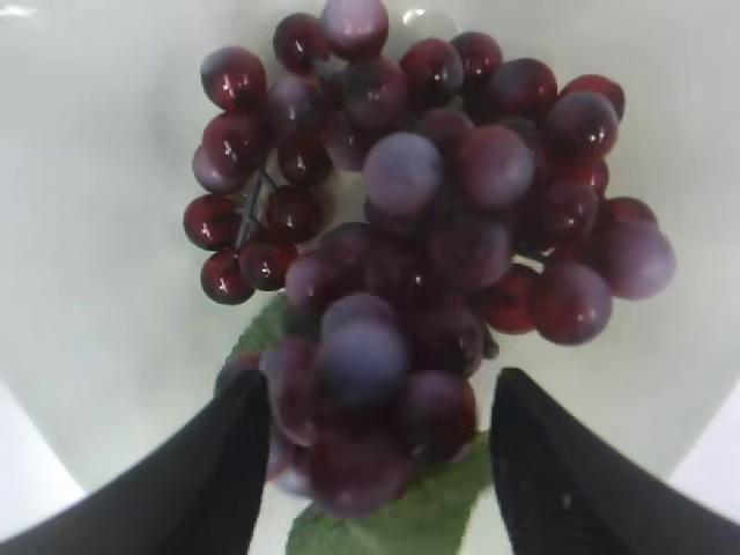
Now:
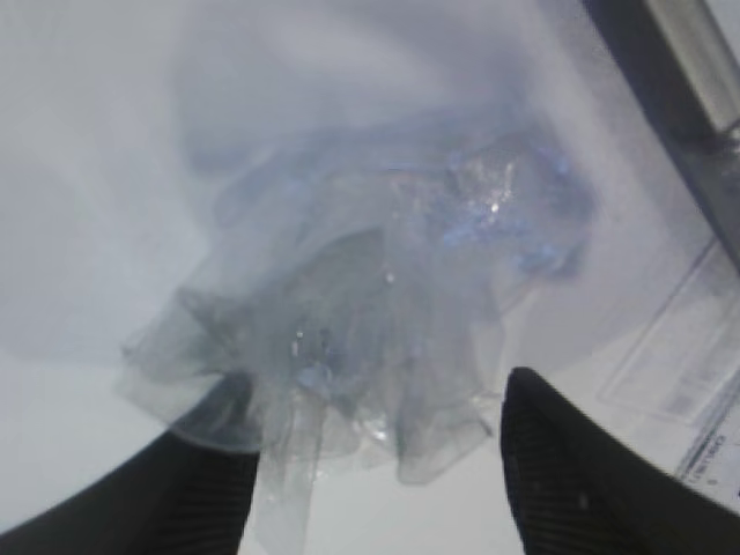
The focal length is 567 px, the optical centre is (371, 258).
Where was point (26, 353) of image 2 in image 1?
out of view
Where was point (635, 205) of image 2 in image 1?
out of view
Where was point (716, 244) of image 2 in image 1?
out of view
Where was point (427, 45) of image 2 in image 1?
out of view
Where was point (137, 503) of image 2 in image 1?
on the gripper
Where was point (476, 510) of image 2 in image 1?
out of view
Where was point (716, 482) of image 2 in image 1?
out of view
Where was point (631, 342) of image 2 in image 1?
out of view
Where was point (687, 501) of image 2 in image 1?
on the gripper
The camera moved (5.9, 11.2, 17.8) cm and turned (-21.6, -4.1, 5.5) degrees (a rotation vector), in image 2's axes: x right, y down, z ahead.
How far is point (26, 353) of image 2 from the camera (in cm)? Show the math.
Same point in image 1: out of view, so can't triangulate
Depth by eye ≈ 12.9 cm
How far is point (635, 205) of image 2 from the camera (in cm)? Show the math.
Same point in image 1: out of view, so can't triangulate
Depth by eye ≈ 11.0 cm
